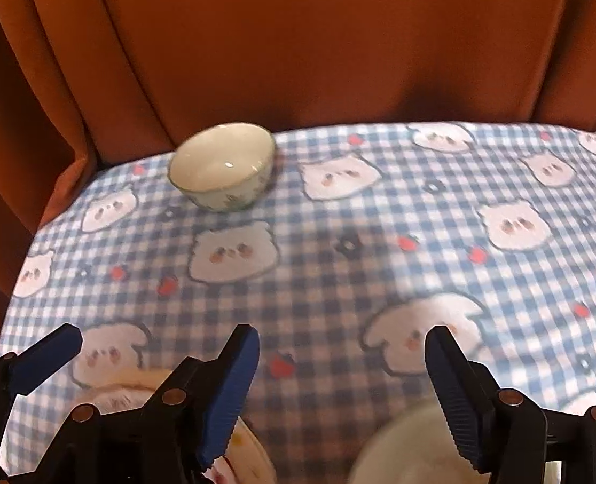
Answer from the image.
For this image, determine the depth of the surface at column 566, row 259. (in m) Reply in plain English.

The distance between the lens and the surface at column 566, row 259 is 0.297 m.

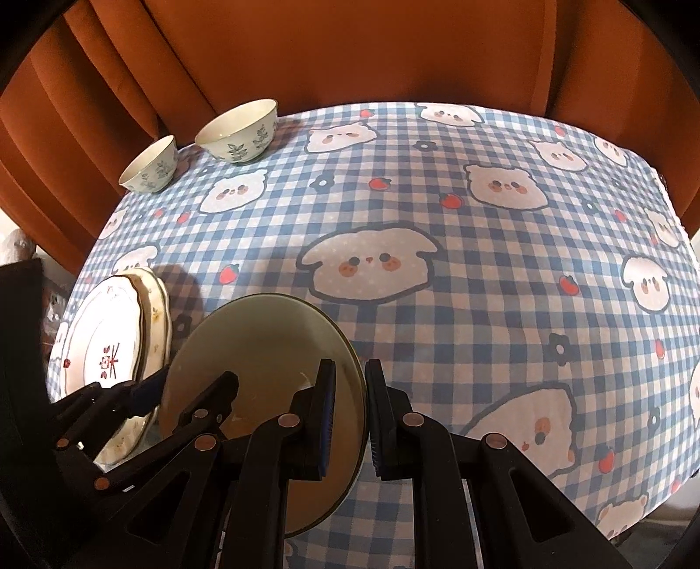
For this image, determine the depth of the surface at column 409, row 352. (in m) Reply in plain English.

The distance between the lens and the surface at column 409, row 352 is 0.187 m.

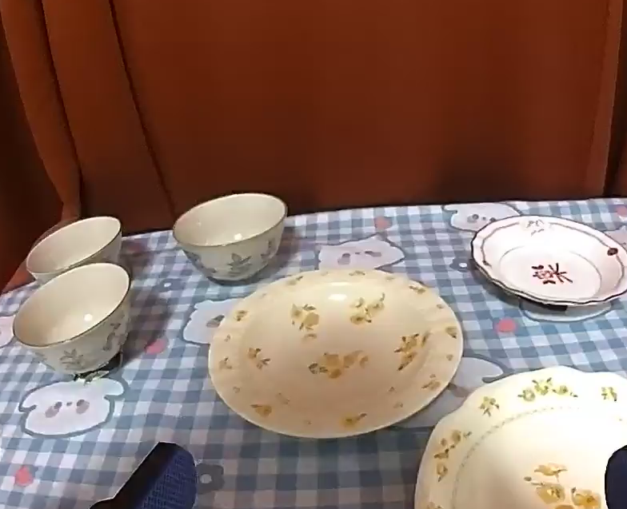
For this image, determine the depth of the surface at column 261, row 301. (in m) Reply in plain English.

The distance between the lens and the surface at column 261, row 301 is 0.450 m.

